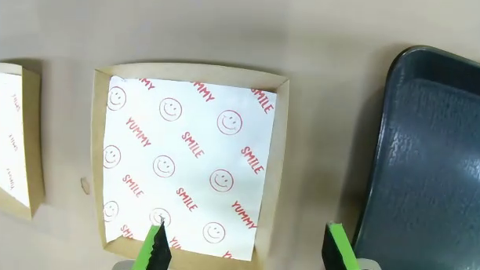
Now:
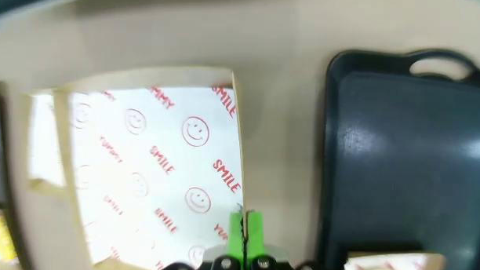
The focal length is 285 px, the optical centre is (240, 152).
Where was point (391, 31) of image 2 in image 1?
[467, 31]
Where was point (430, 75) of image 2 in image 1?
out of view
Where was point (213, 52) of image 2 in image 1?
[210, 21]
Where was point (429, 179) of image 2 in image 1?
[477, 233]
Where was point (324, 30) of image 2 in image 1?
[382, 9]
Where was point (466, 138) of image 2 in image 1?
out of view
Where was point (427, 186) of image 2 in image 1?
[473, 241]
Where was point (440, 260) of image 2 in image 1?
out of view
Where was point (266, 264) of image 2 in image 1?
on the gripper
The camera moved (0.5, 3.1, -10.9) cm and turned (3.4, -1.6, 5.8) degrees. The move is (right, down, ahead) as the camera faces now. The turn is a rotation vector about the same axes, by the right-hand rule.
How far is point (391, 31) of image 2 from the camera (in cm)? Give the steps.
In image 1: (467, 31)
Lens distortion: too large to triangulate
Depth ~ 27.1 cm
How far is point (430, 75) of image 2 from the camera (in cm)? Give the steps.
In image 1: out of view, so can't triangulate
Depth ~ 26.7 cm
